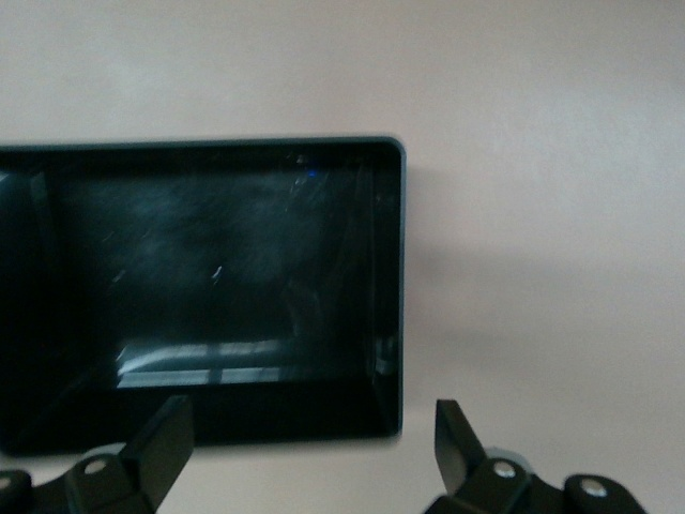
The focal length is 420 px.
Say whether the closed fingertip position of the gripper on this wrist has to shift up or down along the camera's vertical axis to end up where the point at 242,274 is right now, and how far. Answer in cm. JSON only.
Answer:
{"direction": "up", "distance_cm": 4.5}

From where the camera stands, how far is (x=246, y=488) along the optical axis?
17.16 inches

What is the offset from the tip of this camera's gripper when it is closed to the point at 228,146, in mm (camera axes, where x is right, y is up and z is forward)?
(-74, 141, 135)

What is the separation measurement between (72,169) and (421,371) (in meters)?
0.376

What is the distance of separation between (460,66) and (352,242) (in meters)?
0.183

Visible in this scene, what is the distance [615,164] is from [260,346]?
1.254ft

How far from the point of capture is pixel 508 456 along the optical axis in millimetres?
446

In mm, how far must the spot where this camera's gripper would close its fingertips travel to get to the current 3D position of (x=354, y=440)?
207

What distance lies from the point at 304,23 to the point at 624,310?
414 millimetres

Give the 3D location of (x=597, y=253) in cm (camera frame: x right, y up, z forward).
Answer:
(24.9, 0.5, 40.6)

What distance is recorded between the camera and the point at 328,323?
40.4 cm

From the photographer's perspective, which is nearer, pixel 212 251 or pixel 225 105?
pixel 225 105

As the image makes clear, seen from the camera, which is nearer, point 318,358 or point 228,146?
point 228,146

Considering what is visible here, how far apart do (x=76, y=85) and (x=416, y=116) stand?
29.4 centimetres

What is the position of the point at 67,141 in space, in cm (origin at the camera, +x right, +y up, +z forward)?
(-24.2, 10.2, 35.8)

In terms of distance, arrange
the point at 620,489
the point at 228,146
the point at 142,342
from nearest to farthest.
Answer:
the point at 620,489, the point at 228,146, the point at 142,342

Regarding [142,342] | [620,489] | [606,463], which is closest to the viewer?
[620,489]

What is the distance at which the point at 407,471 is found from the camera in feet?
1.453

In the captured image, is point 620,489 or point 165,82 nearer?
point 620,489

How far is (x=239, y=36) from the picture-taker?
34.8 cm

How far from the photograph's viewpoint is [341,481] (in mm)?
441

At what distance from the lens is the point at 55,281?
0.379 m

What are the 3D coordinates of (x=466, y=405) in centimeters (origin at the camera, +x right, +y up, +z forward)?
(12.6, -15.3, 43.1)

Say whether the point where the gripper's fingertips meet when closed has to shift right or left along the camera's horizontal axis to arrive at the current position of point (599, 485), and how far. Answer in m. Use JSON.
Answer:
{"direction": "right", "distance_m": 0.070}

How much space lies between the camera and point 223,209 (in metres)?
0.376

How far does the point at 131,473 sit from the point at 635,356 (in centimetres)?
48.6

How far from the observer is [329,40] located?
353 millimetres
